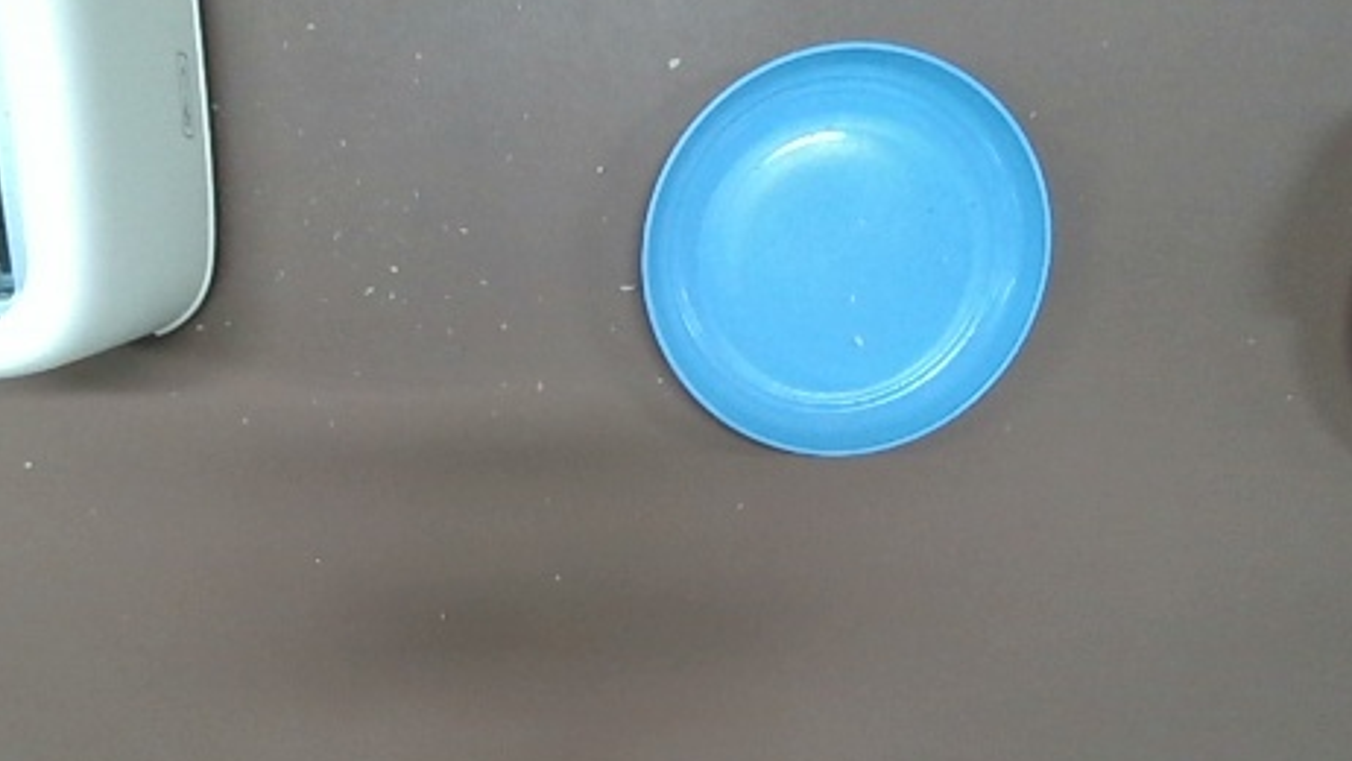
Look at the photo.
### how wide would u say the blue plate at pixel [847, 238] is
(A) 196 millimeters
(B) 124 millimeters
(A)

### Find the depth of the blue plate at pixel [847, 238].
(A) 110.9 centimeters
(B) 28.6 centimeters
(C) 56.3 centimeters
(C)

